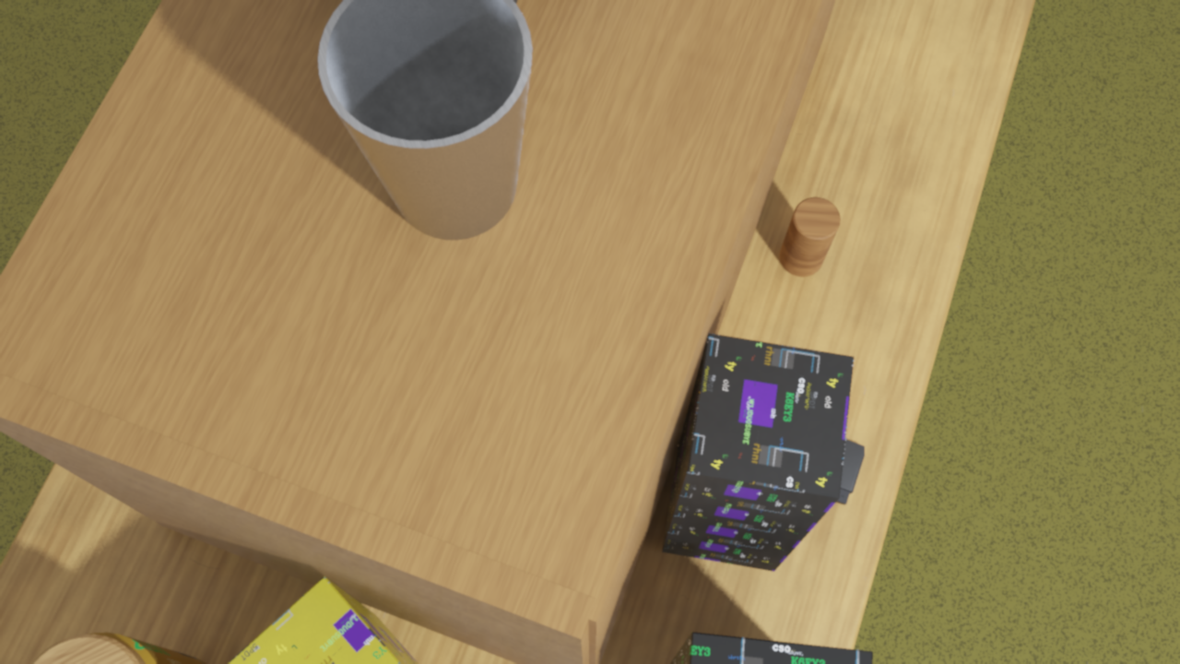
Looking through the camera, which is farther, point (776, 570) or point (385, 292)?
point (776, 570)

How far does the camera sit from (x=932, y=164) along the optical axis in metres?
0.88

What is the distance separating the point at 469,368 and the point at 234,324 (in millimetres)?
105

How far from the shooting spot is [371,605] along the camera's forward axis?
2.480 feet

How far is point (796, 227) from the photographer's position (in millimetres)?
796

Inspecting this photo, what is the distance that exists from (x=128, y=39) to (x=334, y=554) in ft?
5.71

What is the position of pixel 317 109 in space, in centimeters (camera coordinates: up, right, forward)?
(10.4, -12.7, 56.2)

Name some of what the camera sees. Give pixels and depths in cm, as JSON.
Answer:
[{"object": "cylinder", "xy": [809, 236], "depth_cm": 79.3}, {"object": "box", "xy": [758, 451], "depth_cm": 58.3}]

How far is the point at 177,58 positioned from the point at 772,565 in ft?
1.50

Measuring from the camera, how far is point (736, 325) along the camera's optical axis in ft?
2.76

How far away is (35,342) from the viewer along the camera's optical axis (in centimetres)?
52.2

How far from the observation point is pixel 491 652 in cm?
75.1

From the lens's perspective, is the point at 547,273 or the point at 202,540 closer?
the point at 547,273

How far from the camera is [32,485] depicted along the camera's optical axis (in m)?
1.76

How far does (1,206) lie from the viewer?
1.92 m

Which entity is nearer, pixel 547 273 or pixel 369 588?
pixel 547 273

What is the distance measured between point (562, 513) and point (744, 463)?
12.1 centimetres

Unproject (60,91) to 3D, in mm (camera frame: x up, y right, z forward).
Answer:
(397, -875, 1993)
